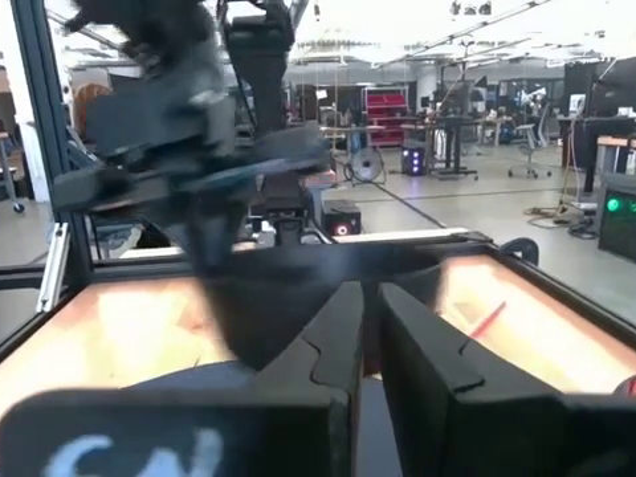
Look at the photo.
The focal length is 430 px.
The point at (521,115) — depth? Tell me briefly.
Somewhere near 4461 millimetres.
i need the depth for the point at (444,93)
Tell me briefly.
4373 millimetres or so.
The point at (437,419) and the point at (119,383): which of them is farther from the lens? Answer in a sentence.
The point at (119,383) is further.
Let me know the depth of the point at (163,308). Tell me briefly.
Around 608 millimetres.
How far is the point at (460,40) from me, looking through this camera? Tell me briefly.
Roughly 4199 millimetres from the viewpoint.
How distant is the point at (437,419) from the point at (163,308)? Tell me briefly.
597 millimetres or so.
What's the camera depth reading for the point at (329,361)? Answer in a sentence.
The point at (329,361) sits about 65 millimetres away.
